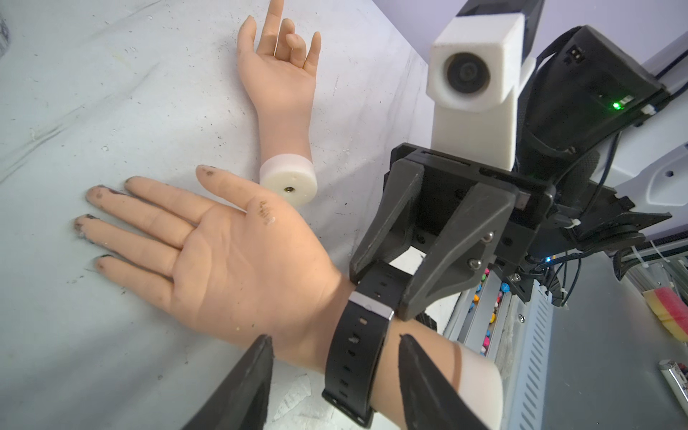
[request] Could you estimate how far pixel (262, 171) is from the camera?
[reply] 8 in
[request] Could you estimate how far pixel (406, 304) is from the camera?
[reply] 4 in
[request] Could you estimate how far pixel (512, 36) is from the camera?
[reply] 4 in
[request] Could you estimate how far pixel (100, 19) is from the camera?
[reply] 9 in
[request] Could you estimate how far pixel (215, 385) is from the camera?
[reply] 6 in
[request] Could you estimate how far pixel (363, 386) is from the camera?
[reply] 4 in
